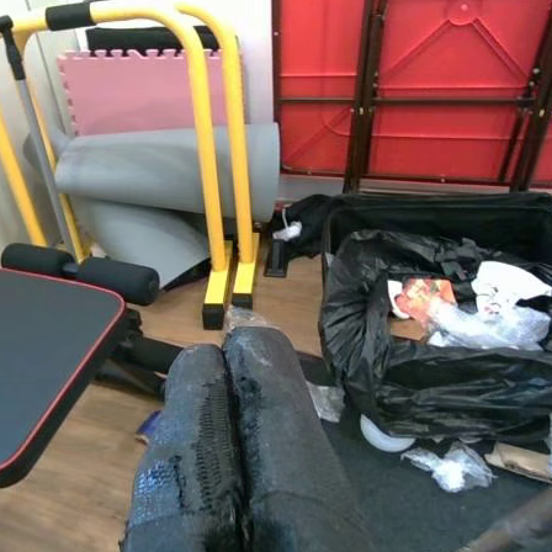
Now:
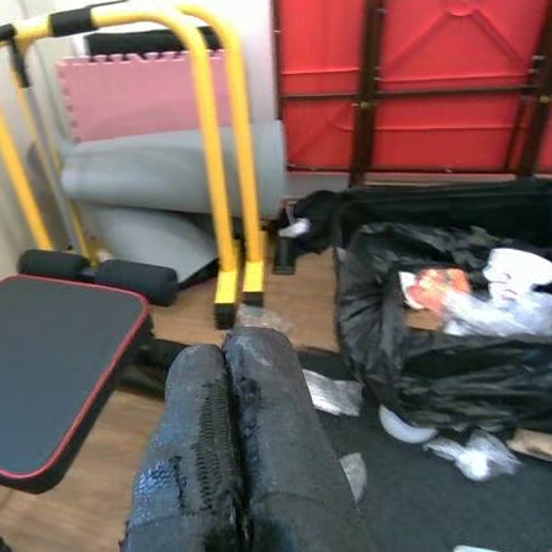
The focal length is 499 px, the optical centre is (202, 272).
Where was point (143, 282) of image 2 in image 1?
[123, 281]
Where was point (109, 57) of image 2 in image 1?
[109, 52]
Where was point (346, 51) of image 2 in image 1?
[346, 56]
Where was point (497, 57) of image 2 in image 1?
[496, 68]
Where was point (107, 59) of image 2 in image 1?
[108, 55]
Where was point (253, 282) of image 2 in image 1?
[243, 284]
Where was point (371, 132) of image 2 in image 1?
[368, 138]
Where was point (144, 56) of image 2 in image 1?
[145, 52]
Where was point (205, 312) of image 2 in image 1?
[194, 311]
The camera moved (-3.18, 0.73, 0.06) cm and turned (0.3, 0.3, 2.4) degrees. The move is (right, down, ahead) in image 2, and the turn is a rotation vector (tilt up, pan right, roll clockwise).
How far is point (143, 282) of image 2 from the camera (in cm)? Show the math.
In image 1: (123, 281)
Lens distortion: small
Corrected for the turn = (123, 281) rotated by (-0.3, -0.3, -2.4) degrees = (121, 287)
Disparity in x = 121 - 143 = -22 px
Pixels from centre = 121 - 202 = -81 px
Depth = (focal length * move right - pixels from centre * move ahead) / disparity = (499 * (-3.18) - (-81) * 0.06) / (-22) = (-1586.82 - (-4.86)) / (-22) = -1581.96 / (-22) = 71.9 cm
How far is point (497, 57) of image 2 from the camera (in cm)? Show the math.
In image 1: (496, 68)
Lens distortion: small
Corrected for the turn = (496, 68) rotated by (-0.3, -0.3, -2.4) degrees = (483, 60)
Disparity in x = 483 - 497 = -14 px
Pixels from centre = 483 - 202 = 281 px
Depth = (focal length * move right - pixels from centre * move ahead) / disparity = (499 * (-3.18) - 281 * 0.06) / (-14) = (-1586.82 - 16.86) / (-14) = -1603.68 / (-14) = 114.5 cm
